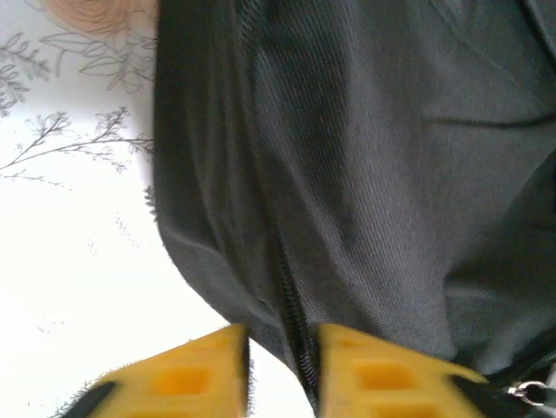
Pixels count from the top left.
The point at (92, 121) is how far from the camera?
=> 163 millimeters
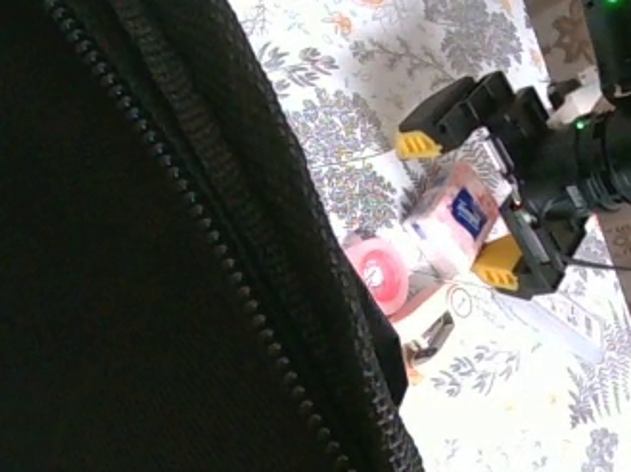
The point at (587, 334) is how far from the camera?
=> 636 millimeters
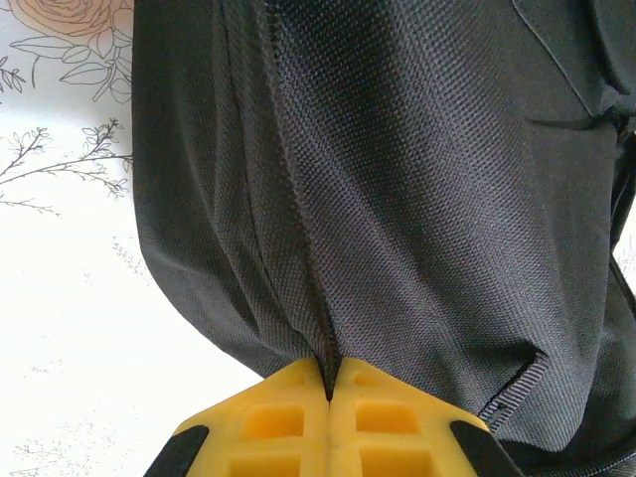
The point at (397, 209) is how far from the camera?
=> 100 millimeters
